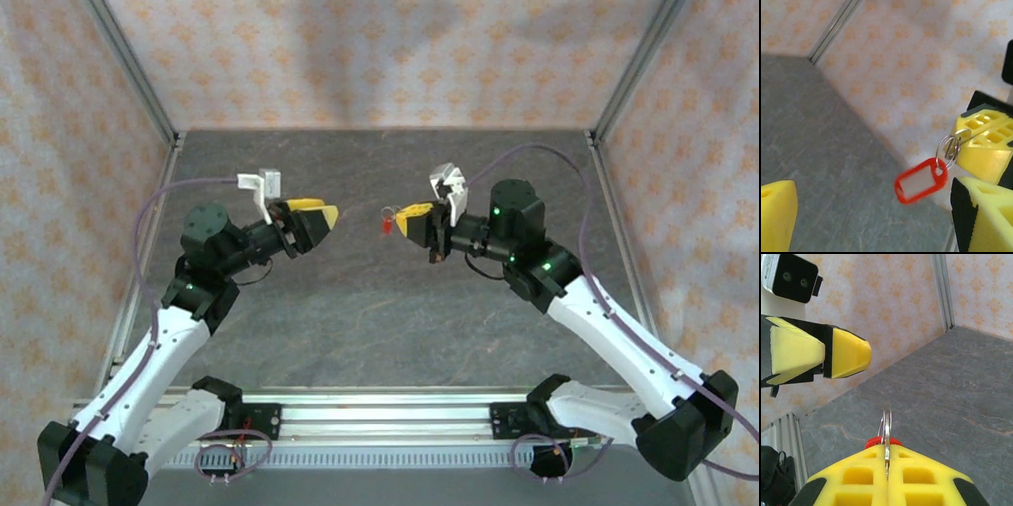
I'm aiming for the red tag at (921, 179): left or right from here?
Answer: Right
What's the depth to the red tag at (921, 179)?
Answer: 17.4cm
